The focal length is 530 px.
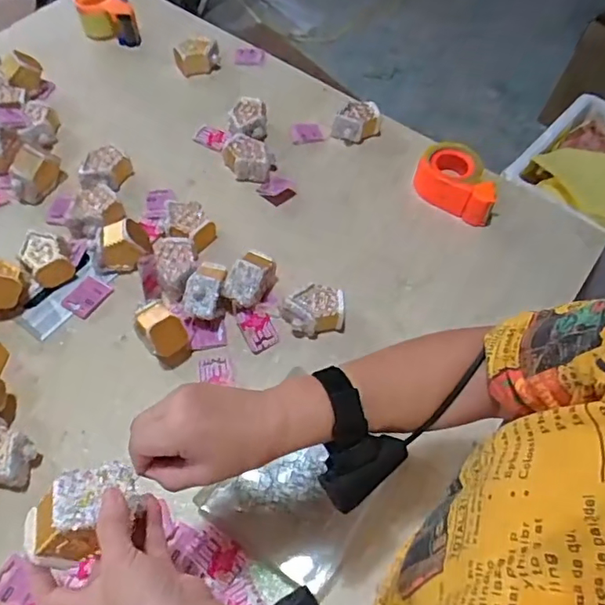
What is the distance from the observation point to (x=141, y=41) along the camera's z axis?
41.64 inches

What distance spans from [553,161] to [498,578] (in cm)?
89.4

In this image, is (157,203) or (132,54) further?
(132,54)

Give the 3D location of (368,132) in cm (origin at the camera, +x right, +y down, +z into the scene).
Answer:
(11.7, -30.2, 94.4)

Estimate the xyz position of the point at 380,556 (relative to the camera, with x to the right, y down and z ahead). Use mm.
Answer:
(90, 293, 617)

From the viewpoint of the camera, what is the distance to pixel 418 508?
2.119 ft

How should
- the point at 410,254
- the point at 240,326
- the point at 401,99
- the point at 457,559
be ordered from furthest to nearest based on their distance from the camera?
the point at 401,99, the point at 410,254, the point at 240,326, the point at 457,559

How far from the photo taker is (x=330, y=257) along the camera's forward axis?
0.823m

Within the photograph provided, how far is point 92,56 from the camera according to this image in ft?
3.416

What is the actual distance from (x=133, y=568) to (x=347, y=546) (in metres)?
0.335

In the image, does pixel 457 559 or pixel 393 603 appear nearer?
pixel 457 559

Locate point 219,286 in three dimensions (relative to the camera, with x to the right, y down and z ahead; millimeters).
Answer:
(-112, -22, 724)

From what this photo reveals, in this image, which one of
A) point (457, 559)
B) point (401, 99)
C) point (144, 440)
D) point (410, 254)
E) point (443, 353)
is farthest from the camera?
point (401, 99)

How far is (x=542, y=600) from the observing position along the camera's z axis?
0.259m

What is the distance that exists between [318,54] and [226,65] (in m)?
1.385

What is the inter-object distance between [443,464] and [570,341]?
0.352 metres

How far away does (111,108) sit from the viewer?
0.983m

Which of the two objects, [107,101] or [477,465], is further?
[107,101]

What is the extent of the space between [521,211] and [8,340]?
2.635 feet

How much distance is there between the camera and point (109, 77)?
1.031 m

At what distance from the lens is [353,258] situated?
0.826 meters

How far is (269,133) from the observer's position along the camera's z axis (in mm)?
944

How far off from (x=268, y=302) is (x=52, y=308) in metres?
0.304
